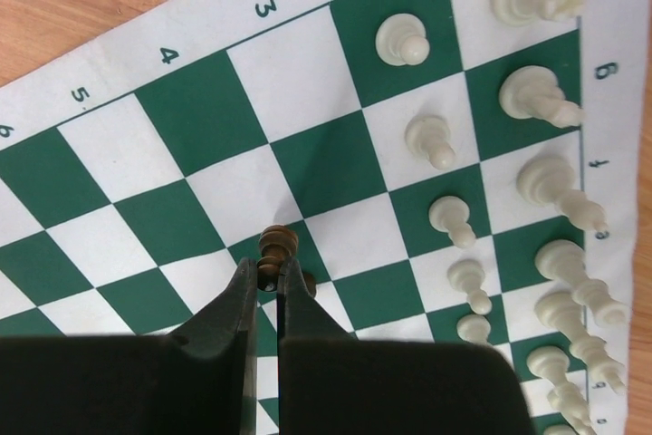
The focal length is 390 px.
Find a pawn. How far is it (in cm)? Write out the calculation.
Pixel: (450, 210)
Endpoints: (433, 202), (475, 237)
Apparent size = √((475 − 433)² + (237 − 202)²) = 55 px
True size ≈ 2.3 cm
Depth = focal length × true size ÷ apparent size = 390 × 2.3 ÷ 55 = 16.3 cm
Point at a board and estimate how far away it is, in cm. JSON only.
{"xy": [207, 129], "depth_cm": 14.9}
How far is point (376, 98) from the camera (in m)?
0.141
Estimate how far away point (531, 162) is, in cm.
15.3
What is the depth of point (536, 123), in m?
0.145
